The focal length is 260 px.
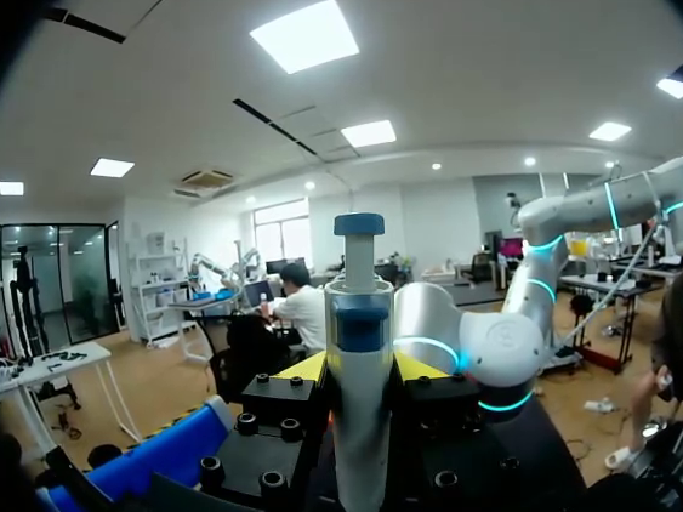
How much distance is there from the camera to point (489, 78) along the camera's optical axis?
1.649 m

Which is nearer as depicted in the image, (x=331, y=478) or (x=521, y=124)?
(x=331, y=478)

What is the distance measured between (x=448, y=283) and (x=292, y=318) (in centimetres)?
174.2

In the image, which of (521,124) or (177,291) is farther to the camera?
(177,291)

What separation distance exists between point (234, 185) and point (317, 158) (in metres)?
1.771

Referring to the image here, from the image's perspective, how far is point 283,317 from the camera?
190.5 cm

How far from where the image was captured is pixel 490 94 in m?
1.914

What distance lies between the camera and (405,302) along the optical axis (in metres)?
0.326

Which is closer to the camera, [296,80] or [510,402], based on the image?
[510,402]

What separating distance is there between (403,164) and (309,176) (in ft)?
5.183

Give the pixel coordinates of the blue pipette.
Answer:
(358,379)

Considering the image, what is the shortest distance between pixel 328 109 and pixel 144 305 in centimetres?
400.4

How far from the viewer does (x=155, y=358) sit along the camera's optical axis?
2693 mm

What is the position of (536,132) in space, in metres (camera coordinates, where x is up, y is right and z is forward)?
(1.772, 2.730, 2.556)

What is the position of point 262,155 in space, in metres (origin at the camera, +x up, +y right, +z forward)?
(1.396, -1.118, 3.305)

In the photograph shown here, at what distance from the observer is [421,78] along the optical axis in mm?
1819

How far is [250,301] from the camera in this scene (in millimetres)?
2178

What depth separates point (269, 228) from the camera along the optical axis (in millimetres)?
6035
